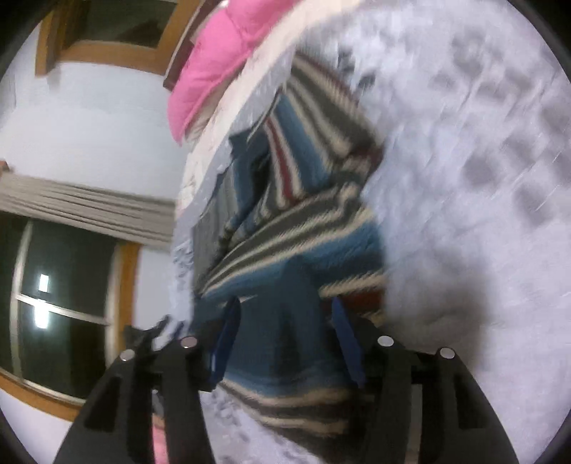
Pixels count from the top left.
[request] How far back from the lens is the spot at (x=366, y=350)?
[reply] 71mm
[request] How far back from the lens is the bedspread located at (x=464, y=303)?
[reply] 74mm
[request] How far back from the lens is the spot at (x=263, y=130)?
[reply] 281mm
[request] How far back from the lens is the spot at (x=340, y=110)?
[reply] 143mm
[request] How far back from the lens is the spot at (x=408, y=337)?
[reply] 95mm
